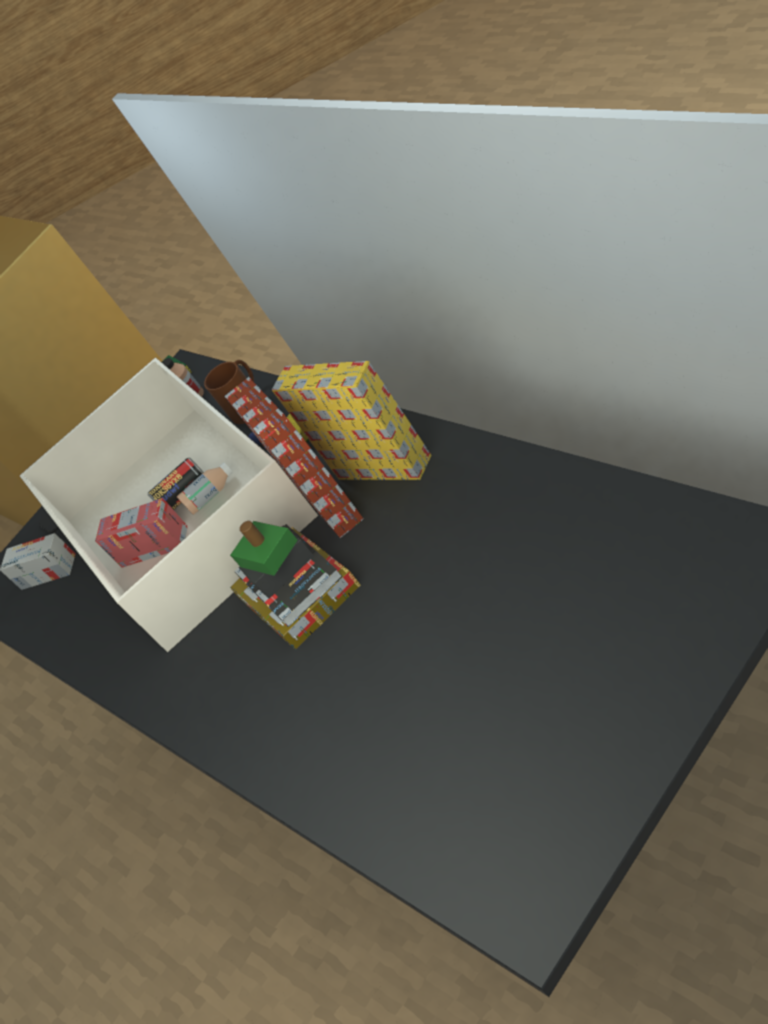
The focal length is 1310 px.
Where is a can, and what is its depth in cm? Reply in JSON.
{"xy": [176, 483], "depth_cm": 280.7}
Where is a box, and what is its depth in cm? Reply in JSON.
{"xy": [266, 551], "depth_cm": 236.7}
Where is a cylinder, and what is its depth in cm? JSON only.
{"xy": [251, 533], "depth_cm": 236.3}
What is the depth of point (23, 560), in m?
2.859
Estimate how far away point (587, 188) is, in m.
2.176
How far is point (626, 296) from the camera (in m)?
2.356
